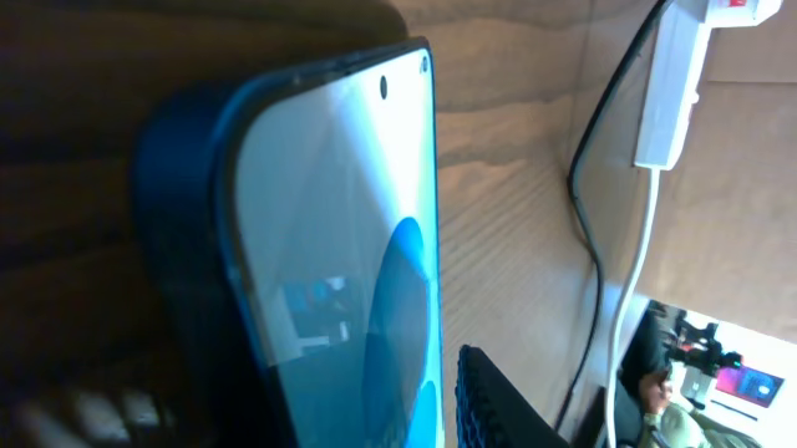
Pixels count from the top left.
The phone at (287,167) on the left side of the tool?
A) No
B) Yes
B
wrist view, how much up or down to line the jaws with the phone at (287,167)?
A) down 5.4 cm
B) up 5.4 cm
B
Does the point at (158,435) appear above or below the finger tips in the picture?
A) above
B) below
B
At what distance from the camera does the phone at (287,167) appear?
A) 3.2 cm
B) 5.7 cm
B
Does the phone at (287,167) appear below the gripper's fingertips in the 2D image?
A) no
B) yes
A
